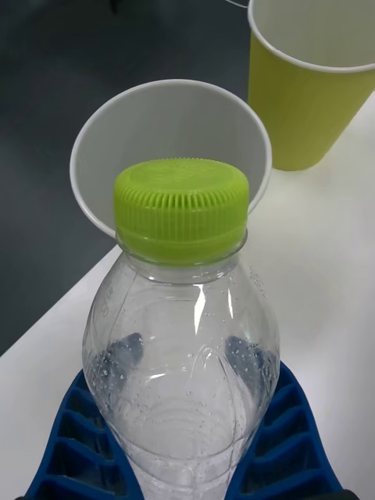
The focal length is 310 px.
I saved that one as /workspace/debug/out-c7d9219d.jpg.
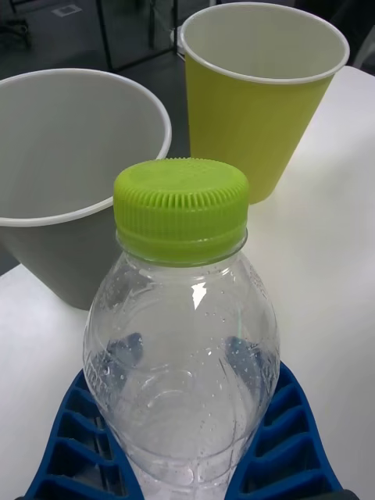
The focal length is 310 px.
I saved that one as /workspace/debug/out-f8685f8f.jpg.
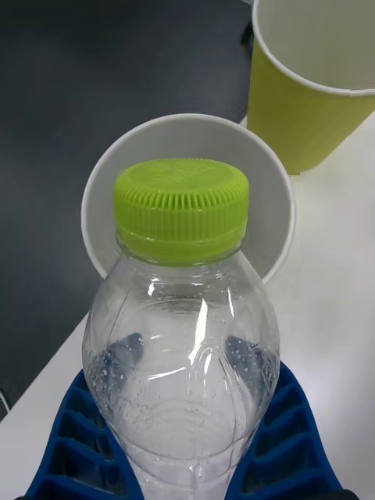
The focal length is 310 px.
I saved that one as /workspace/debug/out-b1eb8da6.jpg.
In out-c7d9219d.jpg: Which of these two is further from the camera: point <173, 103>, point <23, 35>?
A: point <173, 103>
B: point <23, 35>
B: point <23, 35>
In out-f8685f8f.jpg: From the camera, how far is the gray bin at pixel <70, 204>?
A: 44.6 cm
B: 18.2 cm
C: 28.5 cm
A: 44.6 cm
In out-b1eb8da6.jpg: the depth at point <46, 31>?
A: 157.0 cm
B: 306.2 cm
A: 157.0 cm
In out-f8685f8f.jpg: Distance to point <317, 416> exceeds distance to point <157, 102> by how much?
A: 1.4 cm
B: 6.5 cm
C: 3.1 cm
B: 6.5 cm
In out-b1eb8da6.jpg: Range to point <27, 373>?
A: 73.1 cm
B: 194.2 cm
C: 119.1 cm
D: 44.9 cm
C: 119.1 cm
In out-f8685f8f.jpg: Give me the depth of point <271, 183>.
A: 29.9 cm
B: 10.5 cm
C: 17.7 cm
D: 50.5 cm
D: 50.5 cm
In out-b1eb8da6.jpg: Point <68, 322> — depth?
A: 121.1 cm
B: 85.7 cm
A: 121.1 cm
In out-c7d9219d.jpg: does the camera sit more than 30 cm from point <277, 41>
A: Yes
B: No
A: Yes
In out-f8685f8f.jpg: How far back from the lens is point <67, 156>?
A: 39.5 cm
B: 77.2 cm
A: 39.5 cm
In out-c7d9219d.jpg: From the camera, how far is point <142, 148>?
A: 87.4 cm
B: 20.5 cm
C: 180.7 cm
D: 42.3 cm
D: 42.3 cm
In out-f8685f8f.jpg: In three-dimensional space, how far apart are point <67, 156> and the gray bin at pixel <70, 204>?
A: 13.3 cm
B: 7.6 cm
B: 7.6 cm
